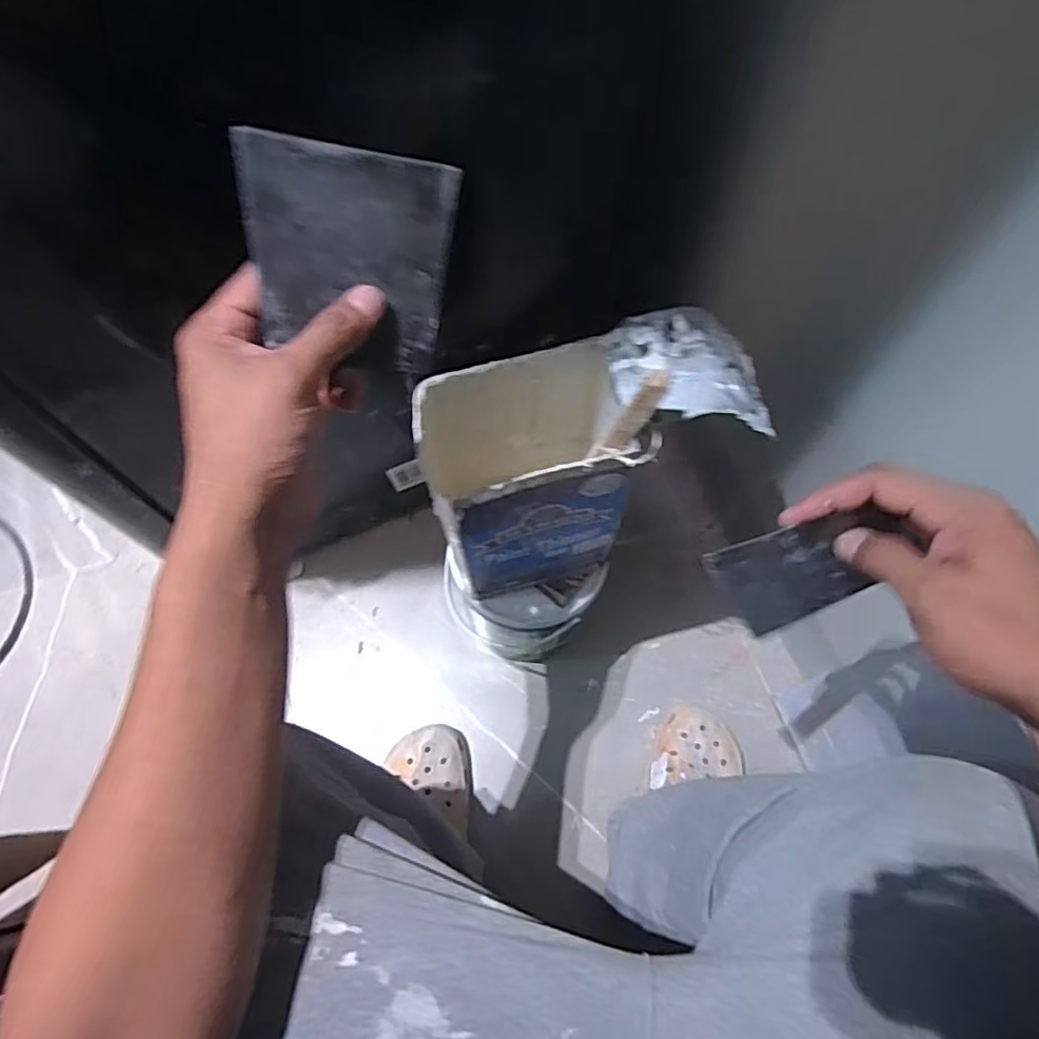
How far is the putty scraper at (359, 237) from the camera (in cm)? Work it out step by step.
Edges: (373, 151), (375, 376)
Real size ≈ 10.8 cm
Size in pixels = sqrt((375 - 373)^2 + (376 - 151)^2) = 225 px
Focal length ≈ 640 px
Distance = focal length * real size / size in pixels = 640 * 10.8 / 225 = 30.7 cm
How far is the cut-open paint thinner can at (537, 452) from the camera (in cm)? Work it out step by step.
Edges: (429, 495), (661, 436)
Real size ≈ 21.3 cm
Size in pixels = sqrt((661 - 429)^2 + (495 - 436)^2) = 239 px
Distance = focal length * real size / size in pixels = 640 * 21.3 / 239 = 57.0 cm
